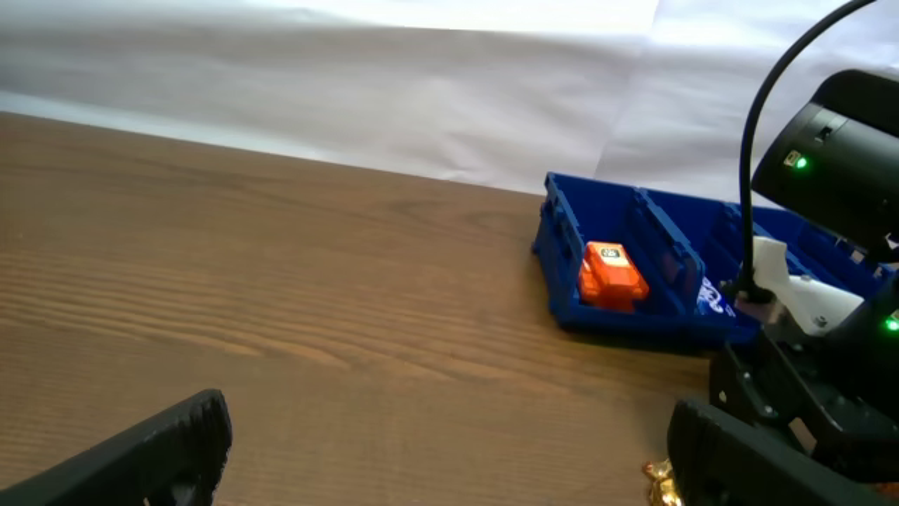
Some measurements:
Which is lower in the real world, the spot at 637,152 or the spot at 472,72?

the spot at 637,152

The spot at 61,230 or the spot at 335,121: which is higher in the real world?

the spot at 335,121

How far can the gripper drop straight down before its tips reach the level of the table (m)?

0.166 metres

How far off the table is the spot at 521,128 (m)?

0.088 metres

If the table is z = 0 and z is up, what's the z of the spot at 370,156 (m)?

0.017 metres

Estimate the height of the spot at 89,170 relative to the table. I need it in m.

0.000 metres

